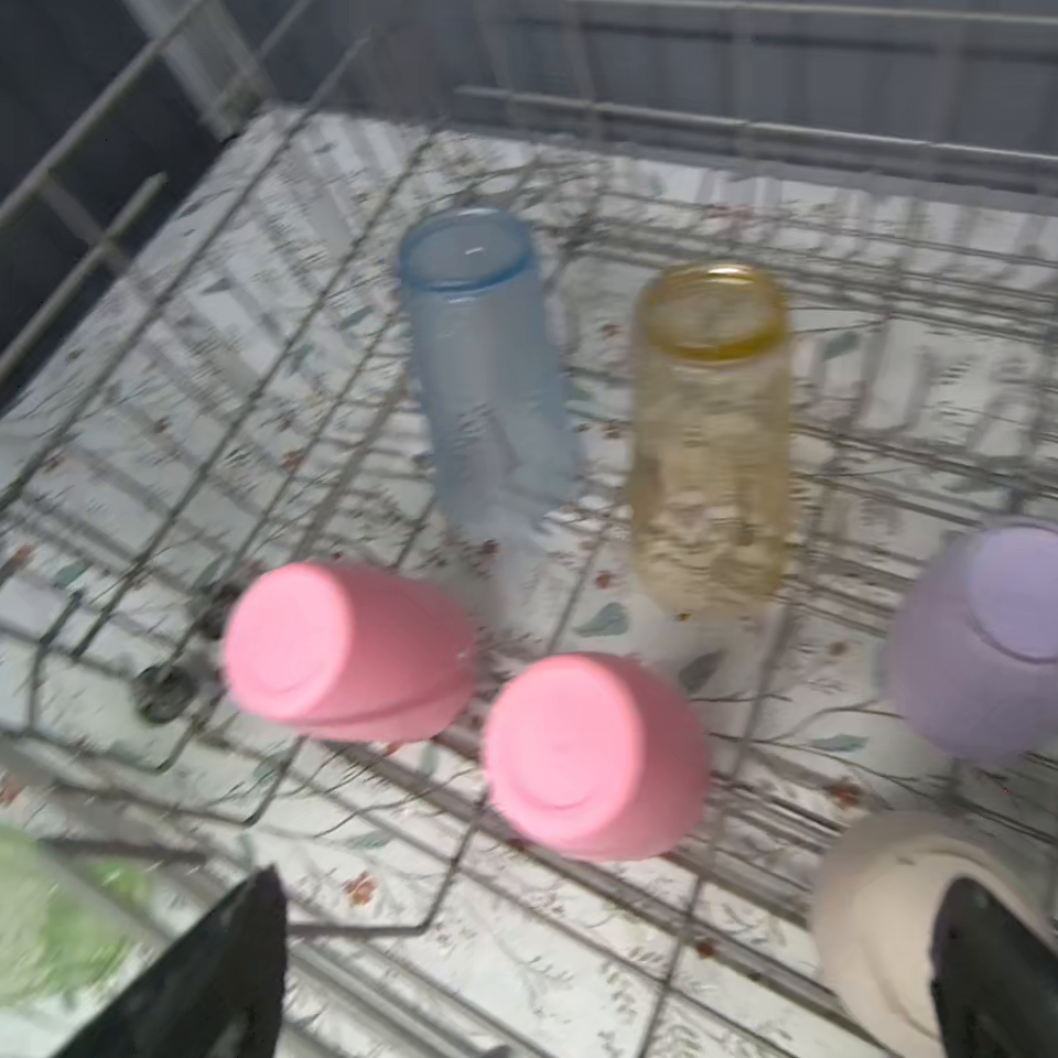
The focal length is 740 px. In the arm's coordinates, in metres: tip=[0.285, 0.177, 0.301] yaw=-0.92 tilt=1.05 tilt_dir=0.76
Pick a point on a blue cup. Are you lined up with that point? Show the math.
Blue cup: at (489, 385)
Spot straight below the gripper: (734, 988)
Offset right in the picture ≈ -0.091 m
Offset up in the picture ≈ 0.224 m
Picture right, in the arm's axes = (cos(yaw), sin(yaw)) = (cos(-0.92), sin(-0.92)) = (0.606, -0.796)
Picture up, in the arm's axes = (-sin(yaw), cos(yaw)) = (0.796, 0.606)
Move = offset right * picture right + offset up * picture up = -0.091 * (0.606, -0.796) + 0.224 * (0.796, 0.606) = (0.123, 0.208) m
Goal = tip + move = (0.285, 0.177) + (0.123, 0.208) = (0.408, 0.385) m
Distance to move = sqrt(0.123^2 + 0.208^2) = 0.242 m
Lined up (within 0.02 m)? 0.242 >= 0.02, so no
